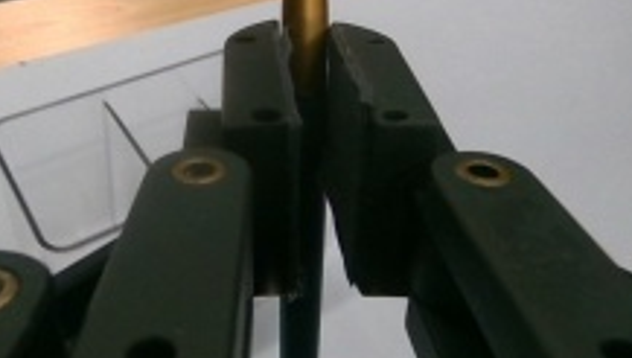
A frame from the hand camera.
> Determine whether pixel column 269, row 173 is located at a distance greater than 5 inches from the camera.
No.
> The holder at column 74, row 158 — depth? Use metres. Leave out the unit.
0.239
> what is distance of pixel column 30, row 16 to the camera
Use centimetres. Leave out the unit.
43.6
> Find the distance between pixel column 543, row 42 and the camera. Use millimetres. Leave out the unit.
479
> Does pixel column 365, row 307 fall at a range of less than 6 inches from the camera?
No.
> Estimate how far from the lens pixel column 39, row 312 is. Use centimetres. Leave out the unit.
6.0
